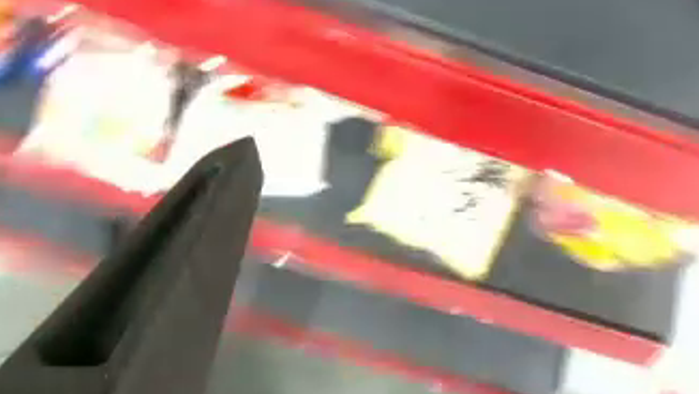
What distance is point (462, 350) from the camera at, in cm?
Roughly 104.1 centimetres from the viewpoint.
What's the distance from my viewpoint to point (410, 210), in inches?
Maybe 26.1 inches.
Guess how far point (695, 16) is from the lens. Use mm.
I'd say 278 millimetres.
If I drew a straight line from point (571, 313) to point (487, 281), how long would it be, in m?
0.088 metres or so.
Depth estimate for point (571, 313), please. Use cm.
65.8 centimetres from the camera.
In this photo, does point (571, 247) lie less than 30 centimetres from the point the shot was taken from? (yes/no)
no
